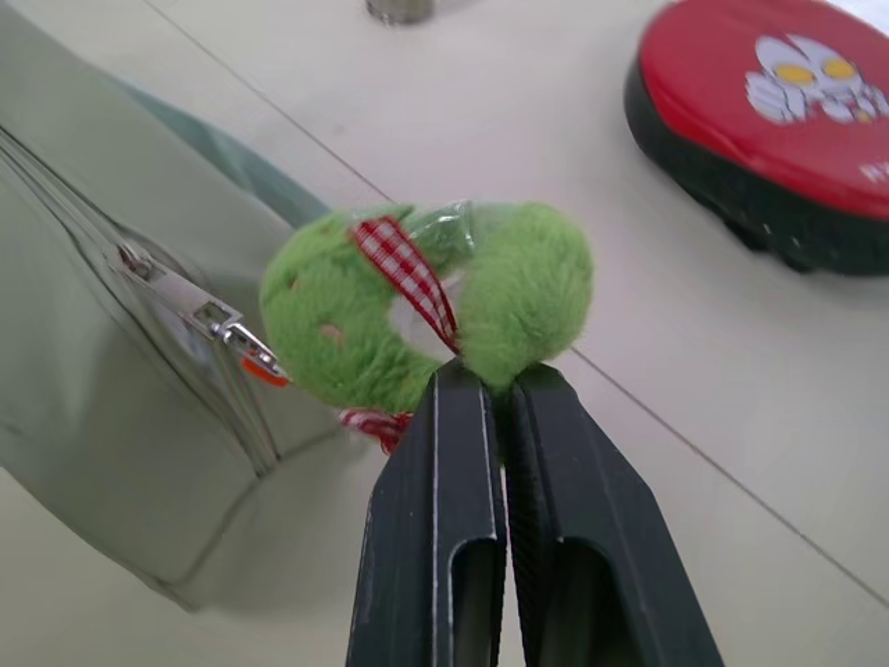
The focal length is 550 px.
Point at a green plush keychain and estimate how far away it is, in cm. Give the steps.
Pixel: (335, 281)
Edge pixels: (263, 311), (588, 305)
Span in the image = √((588 − 263)² + (311 − 305)²) = 325 px
Real span ≈ 6.4 cm
Distance from the camera = focal length × real span ÷ span in the image = 550 × 6.4 ÷ 325 = 10.8 cm
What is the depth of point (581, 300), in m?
0.09
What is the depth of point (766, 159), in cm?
32.9
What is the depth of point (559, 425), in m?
0.07
